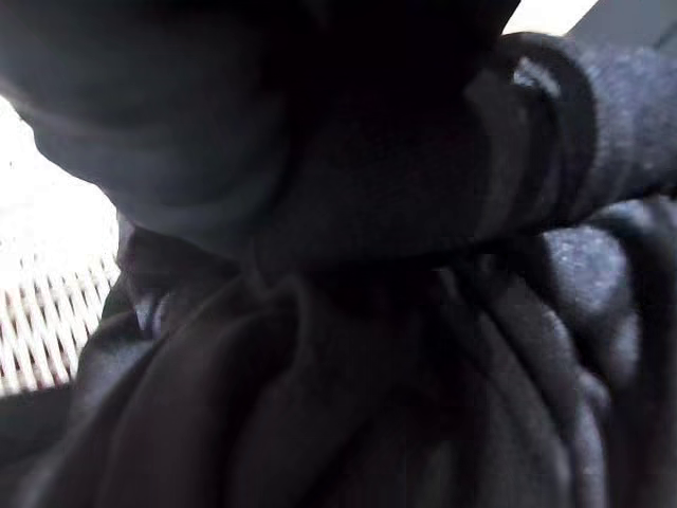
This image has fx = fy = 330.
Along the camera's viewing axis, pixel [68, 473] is 0.072 m out.
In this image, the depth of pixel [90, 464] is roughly 0.073 m.
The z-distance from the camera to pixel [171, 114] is 0.066 m.
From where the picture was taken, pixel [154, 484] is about 0.072 m away.
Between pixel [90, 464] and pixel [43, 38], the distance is 0.091 m.
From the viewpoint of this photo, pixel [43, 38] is 0.068 m away.
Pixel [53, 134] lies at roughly 0.066 m from the camera.
